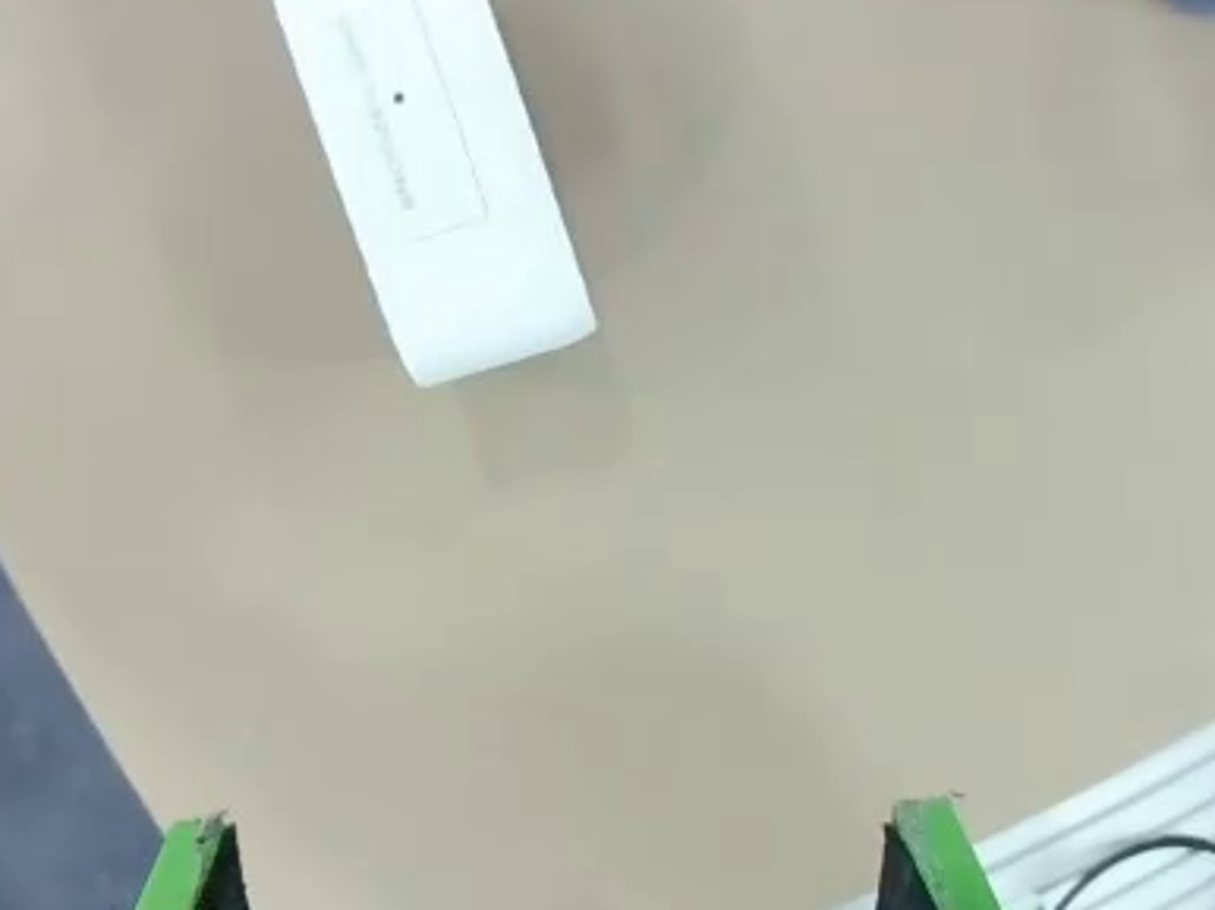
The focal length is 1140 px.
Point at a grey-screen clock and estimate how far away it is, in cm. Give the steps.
Position in the image: (420, 111)
Endpoints: (323, 141), (516, 73)
Apparent size = √((516 − 323)² + (141 − 73)²) = 205 px
True size ≈ 4.7 cm
Depth = focal length × true size / apparent size = 1140 × 4.7 / 205 = 26.1 cm
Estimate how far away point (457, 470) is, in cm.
34.7
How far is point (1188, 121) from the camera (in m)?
0.325
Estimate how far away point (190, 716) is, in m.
0.364
